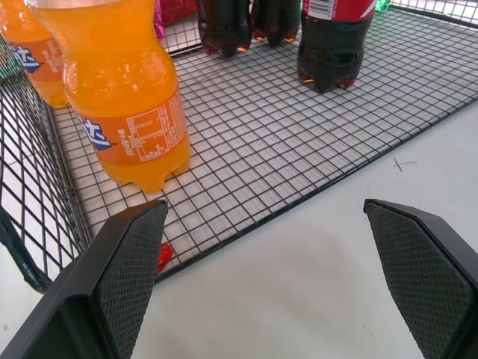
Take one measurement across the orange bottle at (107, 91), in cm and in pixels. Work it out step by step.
True size ~ 6.0 cm
Endpoints: (71, 106), (173, 65)
Size in pixels = sqrt((173 - 71)**2 + (106 - 65)**2) = 110 px
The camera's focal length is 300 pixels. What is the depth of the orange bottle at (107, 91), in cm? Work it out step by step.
Depth = focal length * true size / size in pixels = 300 * 6.0 / 110 = 16.4 cm
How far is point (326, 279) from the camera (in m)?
0.155
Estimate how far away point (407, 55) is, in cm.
32.5
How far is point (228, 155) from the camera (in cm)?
23.0
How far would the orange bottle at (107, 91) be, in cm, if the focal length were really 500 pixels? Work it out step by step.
Depth = focal length * true size / size in pixels = 500 * 6.0 / 110 = 27.3 cm
